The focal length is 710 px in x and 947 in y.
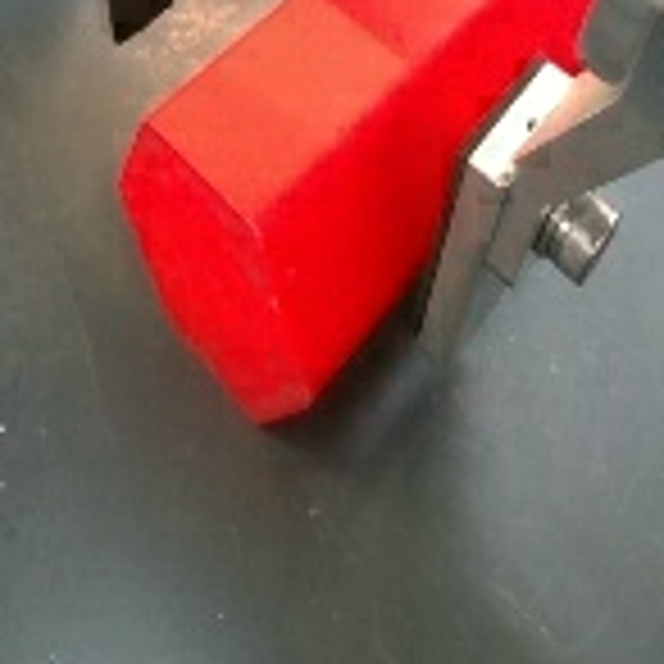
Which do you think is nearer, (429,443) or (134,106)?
(429,443)

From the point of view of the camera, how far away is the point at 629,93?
0.317ft

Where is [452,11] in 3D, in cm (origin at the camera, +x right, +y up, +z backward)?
(2.1, 4.3, -12.7)

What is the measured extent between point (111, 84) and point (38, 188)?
3.1 centimetres

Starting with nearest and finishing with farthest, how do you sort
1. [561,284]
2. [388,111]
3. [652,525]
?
1. [388,111]
2. [652,525]
3. [561,284]

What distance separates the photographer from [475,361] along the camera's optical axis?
150mm

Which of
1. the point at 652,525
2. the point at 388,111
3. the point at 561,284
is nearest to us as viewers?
the point at 388,111

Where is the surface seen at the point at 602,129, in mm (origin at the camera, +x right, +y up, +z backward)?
(37, 21, -102)

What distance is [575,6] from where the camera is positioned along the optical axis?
15.2cm

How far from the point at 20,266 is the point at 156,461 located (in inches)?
1.95

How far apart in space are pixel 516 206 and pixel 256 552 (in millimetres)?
63

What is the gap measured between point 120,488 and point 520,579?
0.073 metres

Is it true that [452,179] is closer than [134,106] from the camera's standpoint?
Yes

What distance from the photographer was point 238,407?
141 mm

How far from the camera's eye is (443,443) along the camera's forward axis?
0.142 metres

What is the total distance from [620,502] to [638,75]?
6.7cm

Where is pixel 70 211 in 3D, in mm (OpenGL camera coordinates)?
(-61, 21, -159)

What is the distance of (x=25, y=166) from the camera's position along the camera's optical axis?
0.539 feet

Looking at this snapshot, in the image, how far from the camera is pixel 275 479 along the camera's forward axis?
0.444 ft

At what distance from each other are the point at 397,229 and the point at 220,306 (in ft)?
0.106

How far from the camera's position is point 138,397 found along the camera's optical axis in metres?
0.140

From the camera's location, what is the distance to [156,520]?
130 mm

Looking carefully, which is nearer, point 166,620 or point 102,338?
point 166,620
